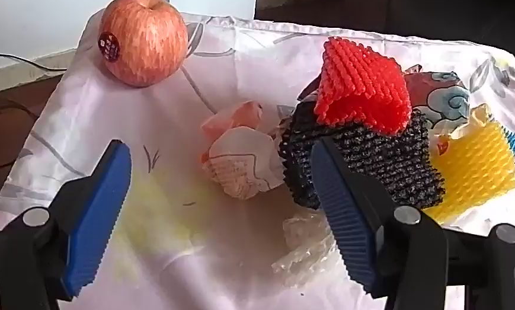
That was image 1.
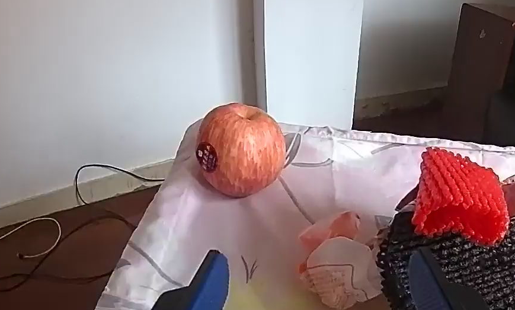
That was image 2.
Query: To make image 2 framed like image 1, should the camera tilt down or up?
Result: down
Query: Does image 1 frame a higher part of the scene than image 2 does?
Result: no
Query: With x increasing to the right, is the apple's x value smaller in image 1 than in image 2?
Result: yes
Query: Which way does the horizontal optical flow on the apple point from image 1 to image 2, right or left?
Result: right
